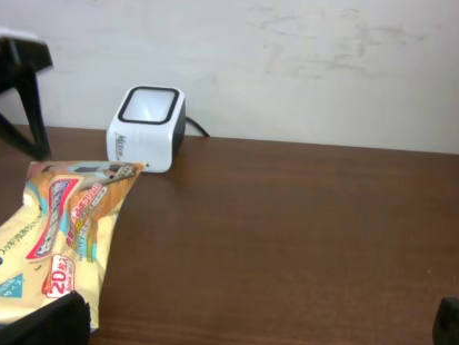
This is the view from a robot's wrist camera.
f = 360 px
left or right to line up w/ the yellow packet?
Left.
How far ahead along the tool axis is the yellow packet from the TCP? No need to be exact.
~0.17m.
